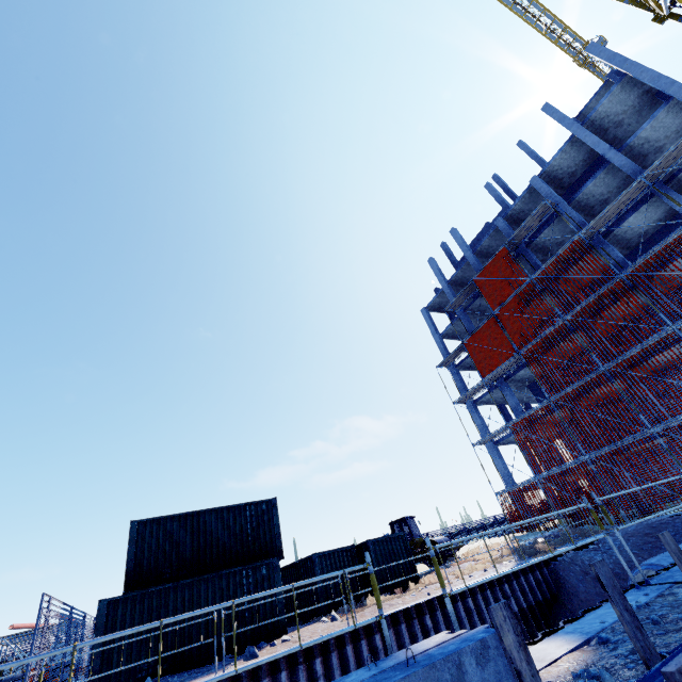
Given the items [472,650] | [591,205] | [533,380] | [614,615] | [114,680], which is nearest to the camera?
[472,650]

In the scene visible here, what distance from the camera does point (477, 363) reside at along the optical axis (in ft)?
95.7

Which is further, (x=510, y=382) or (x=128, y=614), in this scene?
(x=510, y=382)

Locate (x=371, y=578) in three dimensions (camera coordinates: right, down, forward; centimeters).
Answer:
(36, 277, 399)

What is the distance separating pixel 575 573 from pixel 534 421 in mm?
11679

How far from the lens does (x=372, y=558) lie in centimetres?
1698

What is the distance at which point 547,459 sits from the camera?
23.5m

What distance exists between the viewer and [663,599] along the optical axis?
15.3ft

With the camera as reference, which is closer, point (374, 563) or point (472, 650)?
point (472, 650)

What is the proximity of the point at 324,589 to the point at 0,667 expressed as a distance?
16.1 m

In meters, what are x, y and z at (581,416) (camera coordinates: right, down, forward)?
(15.35, 4.80, 21.78)

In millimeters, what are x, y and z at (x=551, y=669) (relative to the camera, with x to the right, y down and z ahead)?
(2173, 3395, 3521)

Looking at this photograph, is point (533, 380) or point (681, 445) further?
point (533, 380)

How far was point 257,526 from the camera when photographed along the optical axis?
15.6 meters

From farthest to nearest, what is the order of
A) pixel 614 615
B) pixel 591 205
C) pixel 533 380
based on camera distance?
1. pixel 533 380
2. pixel 591 205
3. pixel 614 615

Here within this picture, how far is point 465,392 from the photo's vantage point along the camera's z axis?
30.2 metres

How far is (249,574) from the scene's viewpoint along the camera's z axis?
13.3 m

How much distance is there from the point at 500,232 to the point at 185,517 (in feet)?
107

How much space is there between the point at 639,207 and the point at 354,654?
2813 cm

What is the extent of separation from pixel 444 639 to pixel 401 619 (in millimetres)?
9842

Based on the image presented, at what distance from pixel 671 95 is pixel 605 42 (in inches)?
1311

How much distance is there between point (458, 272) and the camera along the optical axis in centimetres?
3488

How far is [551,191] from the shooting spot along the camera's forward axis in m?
26.4
